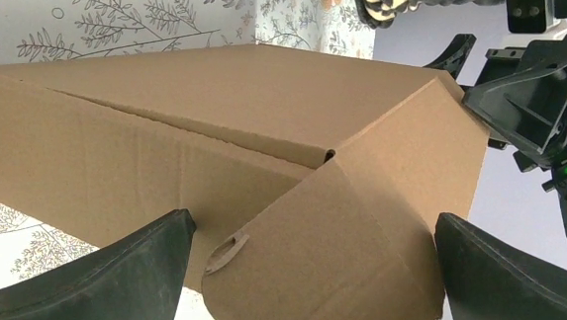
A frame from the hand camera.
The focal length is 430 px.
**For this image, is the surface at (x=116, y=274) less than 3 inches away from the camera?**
No

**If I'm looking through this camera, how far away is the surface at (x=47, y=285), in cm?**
~8.3 centimeters

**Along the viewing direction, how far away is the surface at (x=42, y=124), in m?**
~0.178 meters

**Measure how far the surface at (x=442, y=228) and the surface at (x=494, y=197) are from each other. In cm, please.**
~78.2 centimeters

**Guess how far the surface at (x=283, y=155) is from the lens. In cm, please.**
~13.3 centimeters

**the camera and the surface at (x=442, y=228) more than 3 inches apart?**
Yes

